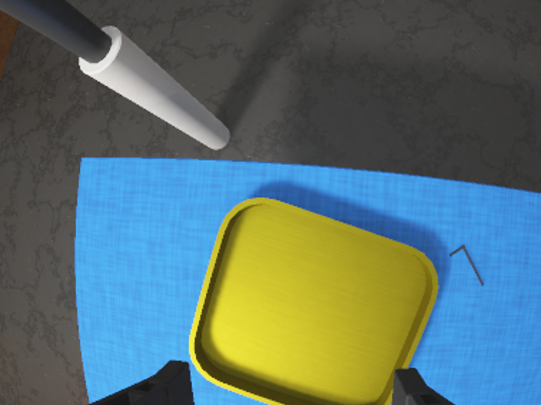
how to center the jaws on point x=318, y=399? left or right, up or down, how much
(in centimeters) No need to be exact.
Right: 1 cm, down: 20 cm
How far apart sideways are the gripper tips and the hex key, and in what direction (centimeters)? No need to be exact.
Right: 21 cm
I'm trying to aim at point x=358, y=232 — tell me the sideways and up/down shift. (in centimeters) No need to be exact.
Right: 5 cm, up: 4 cm
So is point x=261, y=319 left of the fingers, or right of them?
Left
